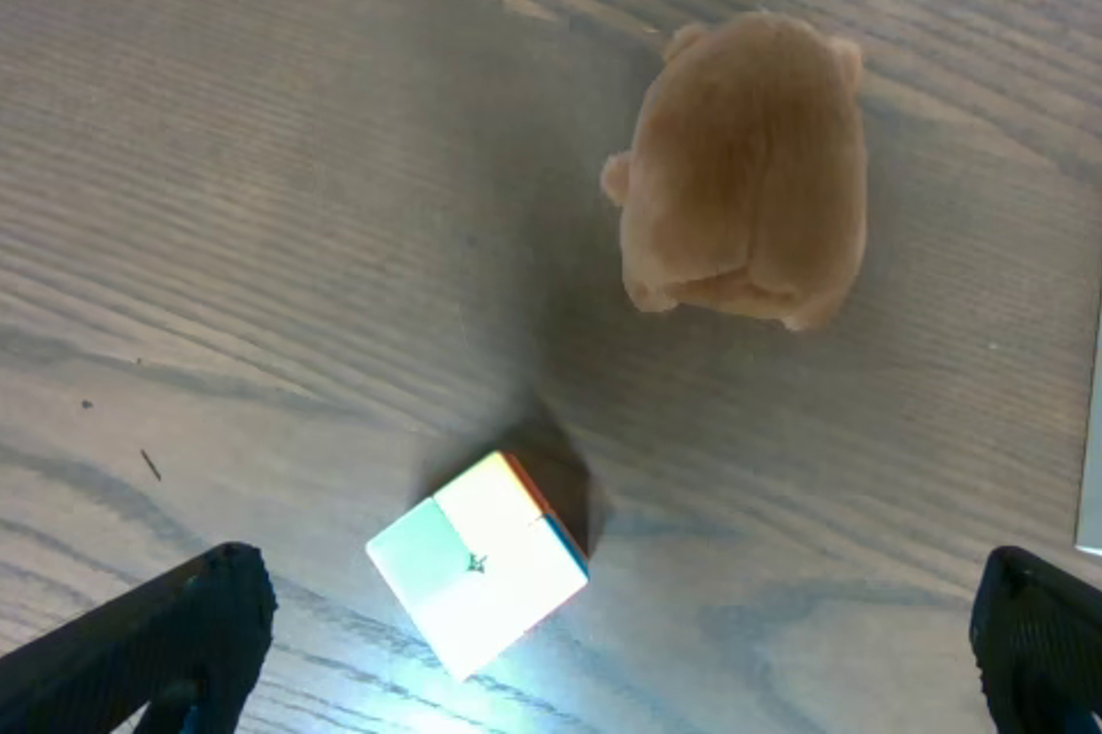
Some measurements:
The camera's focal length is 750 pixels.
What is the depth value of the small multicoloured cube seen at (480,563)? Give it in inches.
8.8 in.
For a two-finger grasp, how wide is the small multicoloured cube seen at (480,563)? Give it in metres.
0.051 m.
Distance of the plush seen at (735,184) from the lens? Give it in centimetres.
22.9 cm.
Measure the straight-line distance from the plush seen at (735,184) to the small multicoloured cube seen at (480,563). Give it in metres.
0.138 m.
